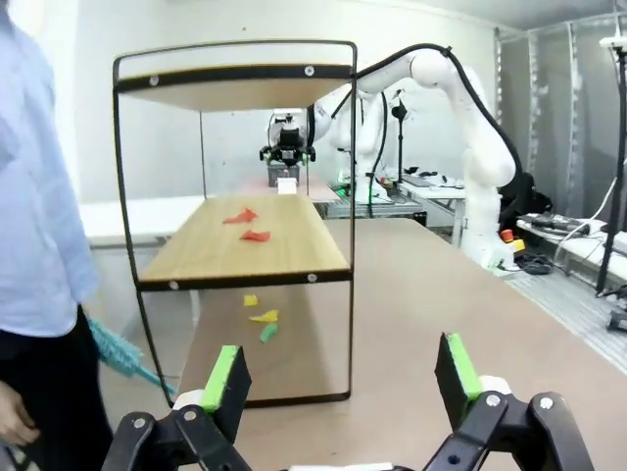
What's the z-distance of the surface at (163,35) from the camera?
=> The surface at (163,35) sits about 259.2 centimetres away.
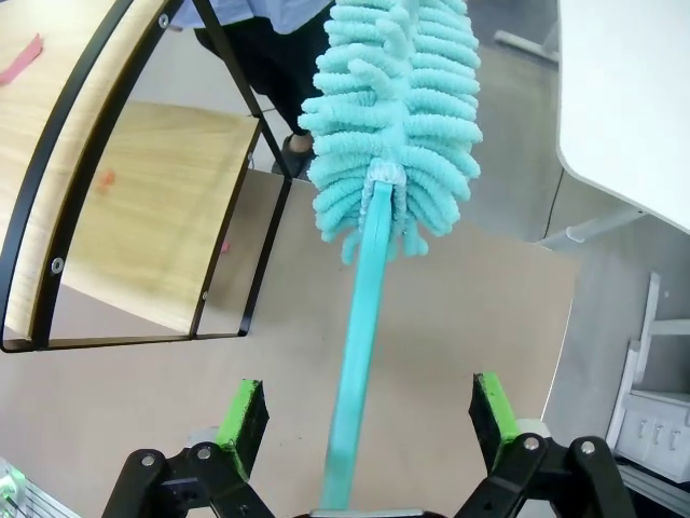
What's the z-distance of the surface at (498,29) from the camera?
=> The surface at (498,29) sits about 130.8 centimetres away.
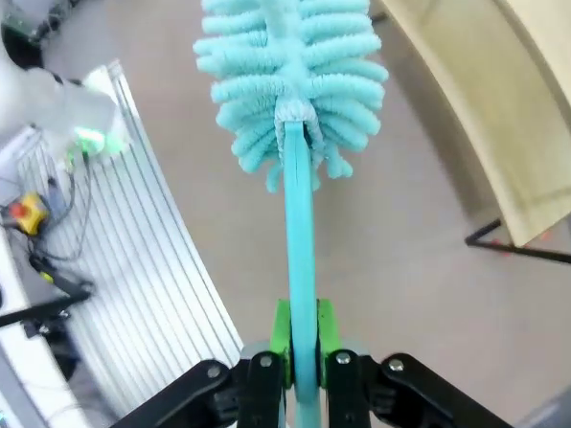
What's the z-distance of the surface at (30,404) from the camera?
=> The surface at (30,404) sits about 66.6 centimetres away.
